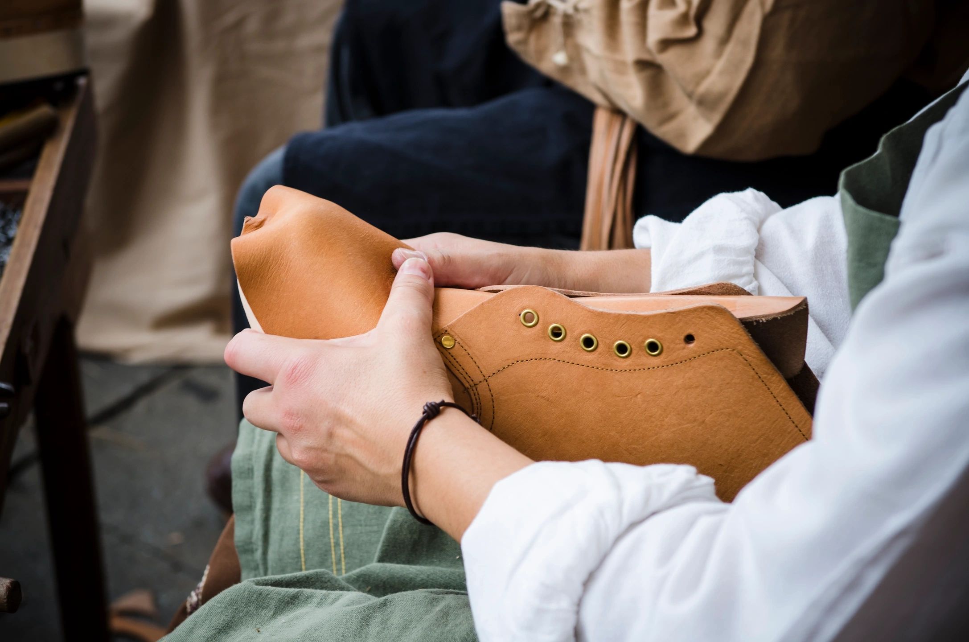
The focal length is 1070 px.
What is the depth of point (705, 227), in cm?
67.4
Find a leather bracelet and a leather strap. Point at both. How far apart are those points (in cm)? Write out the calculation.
Leather bracelet: at (413, 441), depth ≈ 53.1 cm
Leather strap: at (609, 183), depth ≈ 85.3 cm
Offset across the image ≈ 21.7 cm
Depth offset = 85.3 - 53.1 = 32.2 cm
Distance = √(offset across the image² + depth offset²) = √(21.7² + 32.2²) = 38.8 cm
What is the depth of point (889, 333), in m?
0.420
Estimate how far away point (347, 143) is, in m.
0.926
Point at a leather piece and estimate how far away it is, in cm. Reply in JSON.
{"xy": [543, 372], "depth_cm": 58.9}
